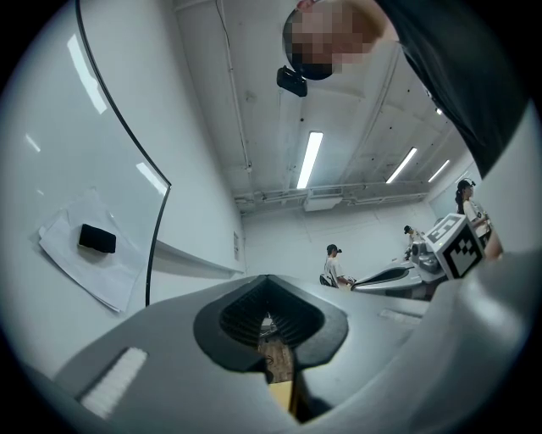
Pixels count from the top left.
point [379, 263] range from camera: 286 cm.
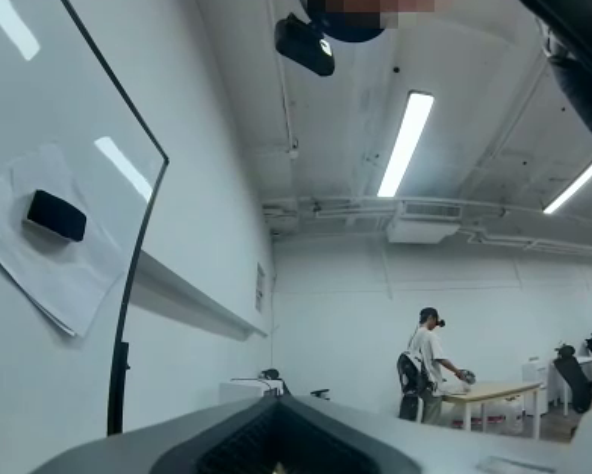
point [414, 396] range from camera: 174 cm.
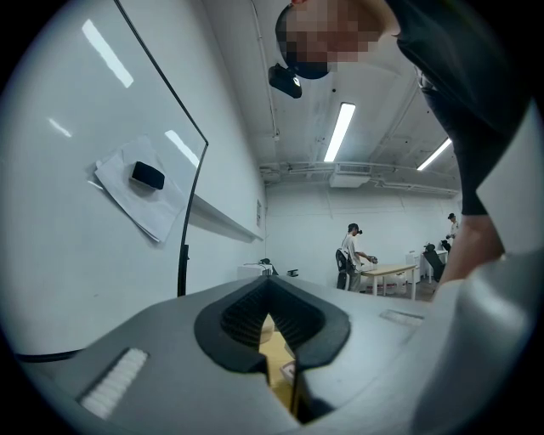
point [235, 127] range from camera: 147 cm.
